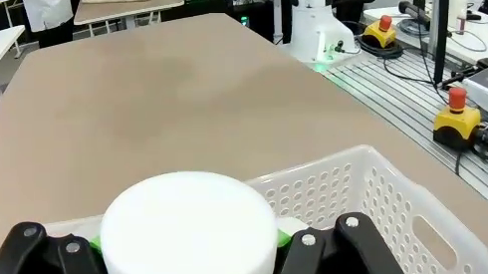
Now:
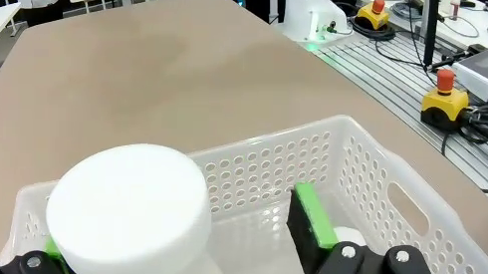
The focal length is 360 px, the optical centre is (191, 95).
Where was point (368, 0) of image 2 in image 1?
[375, 18]
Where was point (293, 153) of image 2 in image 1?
[313, 188]
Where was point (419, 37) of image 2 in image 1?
[427, 53]
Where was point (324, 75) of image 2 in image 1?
[336, 98]
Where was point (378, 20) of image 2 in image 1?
[386, 38]
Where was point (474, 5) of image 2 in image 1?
[480, 18]
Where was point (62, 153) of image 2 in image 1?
[67, 186]
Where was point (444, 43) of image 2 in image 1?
[451, 58]
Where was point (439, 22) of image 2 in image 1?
[448, 38]
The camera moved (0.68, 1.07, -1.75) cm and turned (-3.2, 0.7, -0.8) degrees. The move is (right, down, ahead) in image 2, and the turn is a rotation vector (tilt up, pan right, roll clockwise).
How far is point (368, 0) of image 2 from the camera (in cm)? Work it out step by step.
In image 1: (375, 18)
Lens distortion: too large to triangulate
Depth by eye: about 117.0 cm
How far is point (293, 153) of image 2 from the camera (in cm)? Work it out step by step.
In image 1: (313, 188)
Lens distortion: too large to triangulate
Depth by eye: about 29.5 cm
